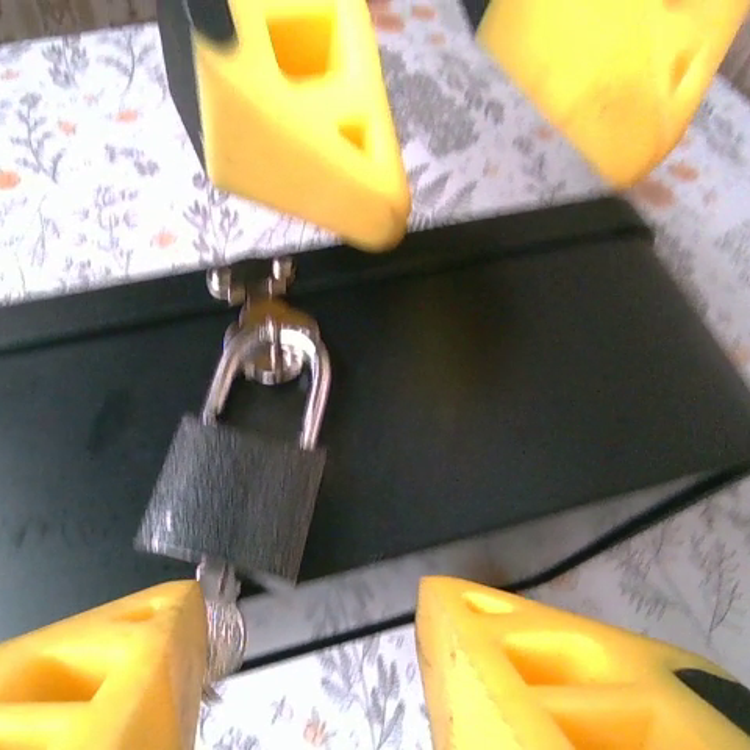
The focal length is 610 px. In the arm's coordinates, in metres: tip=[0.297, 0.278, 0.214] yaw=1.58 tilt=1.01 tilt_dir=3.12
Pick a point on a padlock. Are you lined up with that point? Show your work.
Padlock: pixel (235, 491)
Where the gripper would land if lowered straight down: (288, 708)
Offset right in the picture ~ -0.014 m
Offset up in the picture ~ 0.024 m
Picture right, in the arm's axes = (cos(yaw), sin(yaw)) = (cos(1.58), sin(1.58)) = (-0.009, 1.000)
Picture up, in the arm's axes = (-sin(yaw), cos(yaw)) = (-1.000, -0.009)
Move = offset right * picture right + offset up * picture up = -0.014 * (-0.009, 1.000) + 0.024 * (-1.000, -0.009) = (-0.024, -0.014) m
Target = tip + move = (0.297, 0.278) + (-0.024, -0.014) = (0.273, 0.264) m
Distance to move = sqrt((-0.024)**2 + (-0.014)**2) = 0.028 m
Lined up (within 0.02 m)? 0.028 >= 0.02, so no
